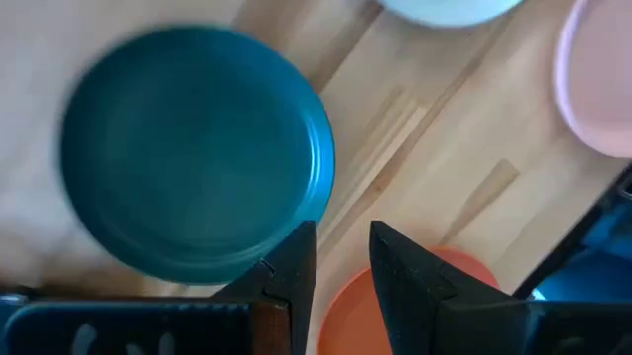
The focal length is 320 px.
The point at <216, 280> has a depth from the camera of 26.4cm.
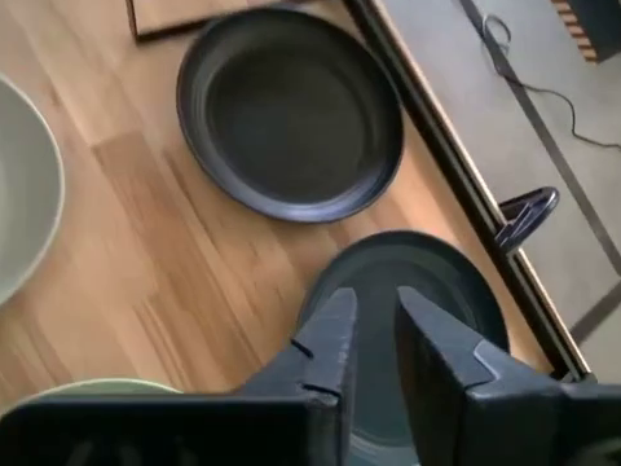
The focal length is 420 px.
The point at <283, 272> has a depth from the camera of 34.6cm.
